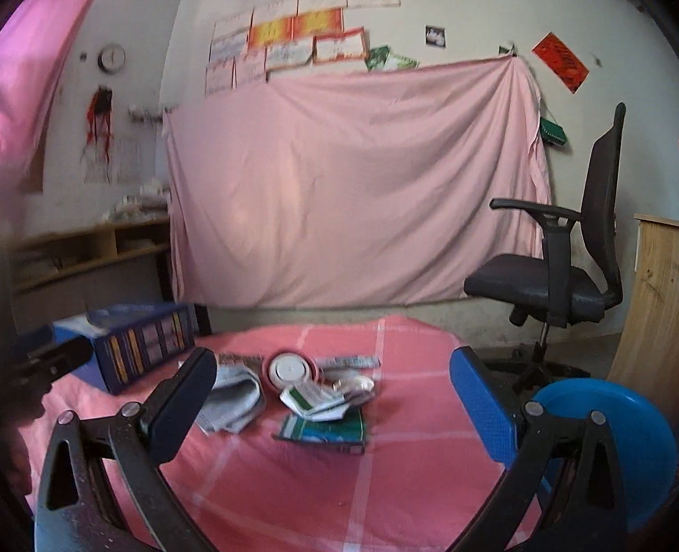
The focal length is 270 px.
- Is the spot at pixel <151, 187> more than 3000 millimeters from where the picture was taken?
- No
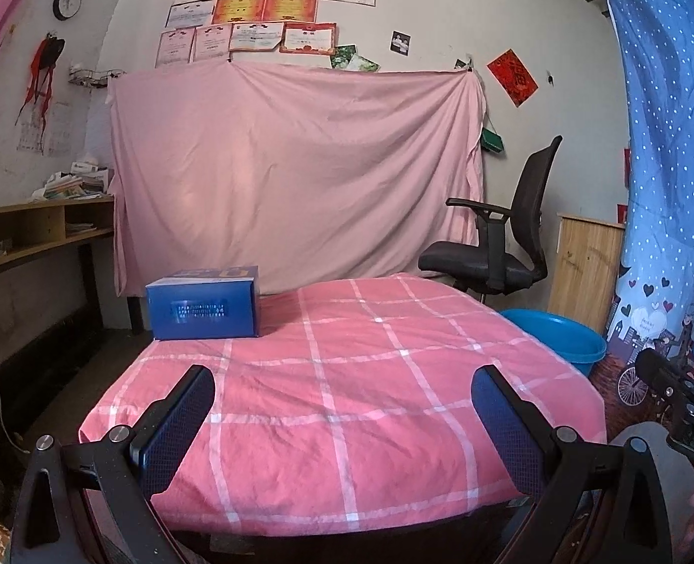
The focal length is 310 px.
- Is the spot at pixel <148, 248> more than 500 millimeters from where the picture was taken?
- Yes
